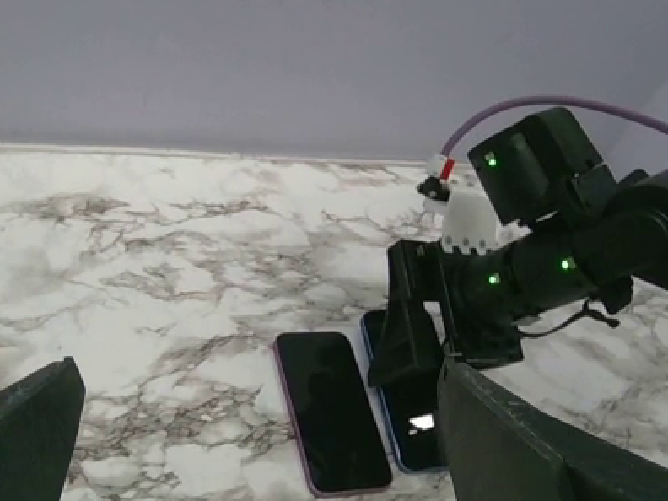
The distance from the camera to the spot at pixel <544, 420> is 10.7 centimetres.
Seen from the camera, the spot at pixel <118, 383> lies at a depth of 49.1 centimetres.
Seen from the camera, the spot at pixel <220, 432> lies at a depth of 49.4 centimetres.
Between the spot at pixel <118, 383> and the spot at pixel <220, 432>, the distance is 8.6 centimetres.
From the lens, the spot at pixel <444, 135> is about 85.1 centimetres away.
